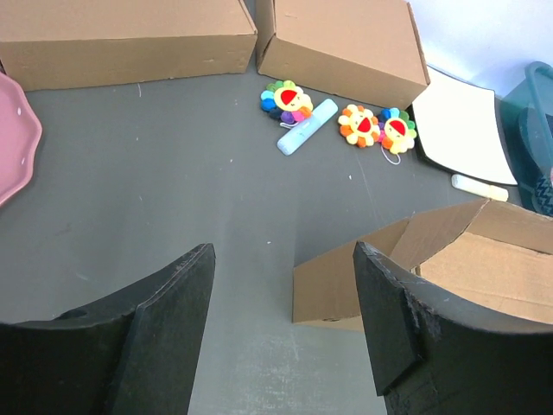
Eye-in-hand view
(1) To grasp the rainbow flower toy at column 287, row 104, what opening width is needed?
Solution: Around 68 mm across.
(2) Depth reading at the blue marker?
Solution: Somewhere near 430 mm.
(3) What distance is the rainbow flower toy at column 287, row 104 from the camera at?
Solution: Looks like 442 mm.
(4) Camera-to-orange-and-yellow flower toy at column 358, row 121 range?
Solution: 481 mm, roughly.
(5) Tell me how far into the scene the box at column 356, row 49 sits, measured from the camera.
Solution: It's roughly 470 mm from the lens.
